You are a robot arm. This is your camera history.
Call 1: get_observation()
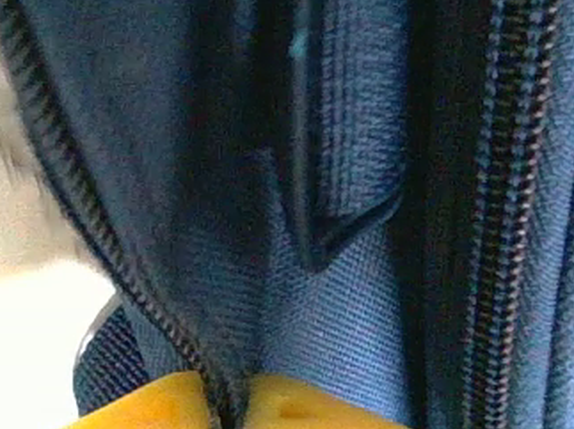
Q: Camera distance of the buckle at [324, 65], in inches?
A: 3.1
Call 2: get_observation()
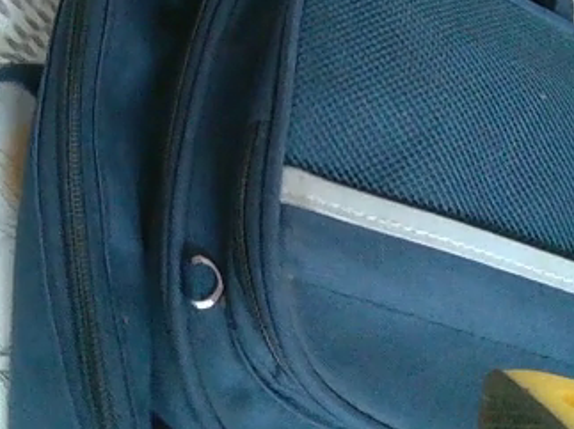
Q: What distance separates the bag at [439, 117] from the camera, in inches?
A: 8.1
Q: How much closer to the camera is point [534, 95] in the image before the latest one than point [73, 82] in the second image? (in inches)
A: 3.2
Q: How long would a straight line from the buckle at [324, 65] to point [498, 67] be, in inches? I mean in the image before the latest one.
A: 0.8
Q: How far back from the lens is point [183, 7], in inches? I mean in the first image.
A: 2.8
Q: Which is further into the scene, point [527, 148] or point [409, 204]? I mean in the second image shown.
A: point [527, 148]
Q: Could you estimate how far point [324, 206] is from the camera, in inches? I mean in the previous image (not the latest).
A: 3.5
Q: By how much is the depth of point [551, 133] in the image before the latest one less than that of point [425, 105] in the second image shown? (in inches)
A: 4.7
